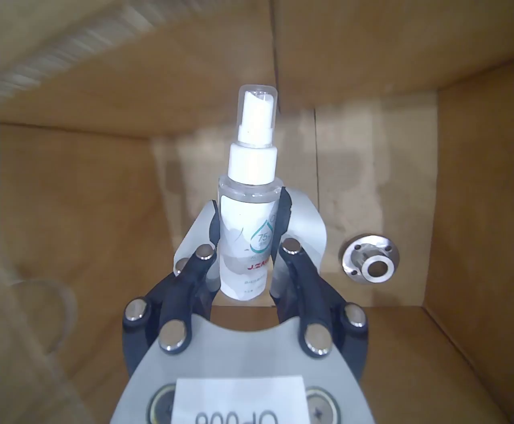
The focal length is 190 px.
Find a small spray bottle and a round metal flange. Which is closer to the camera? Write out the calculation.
Small spray bottle: pixel (251, 160), depth ≈ 10.2 cm
Round metal flange: pixel (370, 259), depth ≈ 17.9 cm
Compare the depths: 10.2 < 17.9
Closer to the camera: small spray bottle
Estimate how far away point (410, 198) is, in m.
0.177
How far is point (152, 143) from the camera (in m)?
0.218
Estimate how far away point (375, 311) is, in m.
0.201
